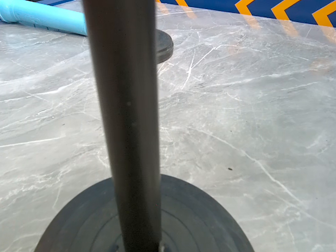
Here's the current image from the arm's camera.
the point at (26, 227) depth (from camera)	13.1 cm
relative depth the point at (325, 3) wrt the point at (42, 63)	24.0 cm
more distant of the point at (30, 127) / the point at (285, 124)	the point at (285, 124)
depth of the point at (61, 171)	16.5 cm
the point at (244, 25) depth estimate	46.8 cm
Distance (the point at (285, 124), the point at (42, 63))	29.3 cm
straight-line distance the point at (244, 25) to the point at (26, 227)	46.9 cm
